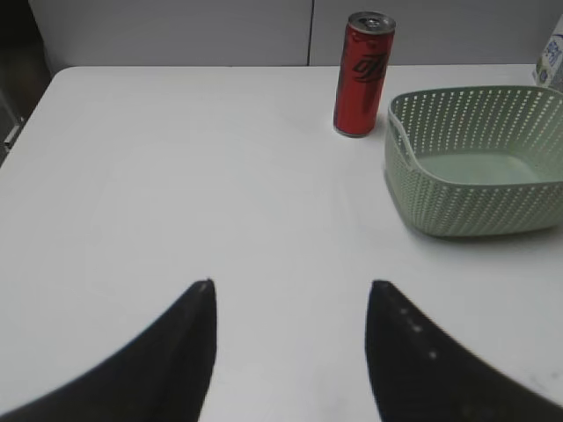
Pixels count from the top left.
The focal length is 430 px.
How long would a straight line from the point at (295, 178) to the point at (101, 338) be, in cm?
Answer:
Roughly 25.0 centimeters.
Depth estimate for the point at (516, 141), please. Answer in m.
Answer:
Close to 0.514 meters.
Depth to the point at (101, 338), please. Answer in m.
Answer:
Approximately 0.353 meters.
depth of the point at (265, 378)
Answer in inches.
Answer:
Depth: 13.1 inches.
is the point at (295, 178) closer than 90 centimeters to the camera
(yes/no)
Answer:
Yes
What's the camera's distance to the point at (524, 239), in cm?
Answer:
About 43.4 centimeters from the camera.
